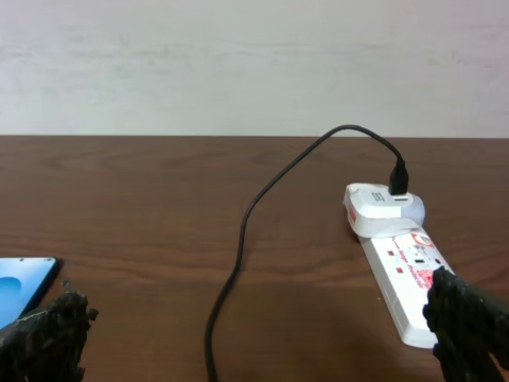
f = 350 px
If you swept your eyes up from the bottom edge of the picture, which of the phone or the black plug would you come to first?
The phone.
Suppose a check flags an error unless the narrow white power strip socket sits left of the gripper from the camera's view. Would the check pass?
No.
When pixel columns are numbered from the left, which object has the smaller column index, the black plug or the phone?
The phone.
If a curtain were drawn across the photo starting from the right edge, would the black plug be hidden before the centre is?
Yes.
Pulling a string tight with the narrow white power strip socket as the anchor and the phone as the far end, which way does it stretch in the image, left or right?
Left.
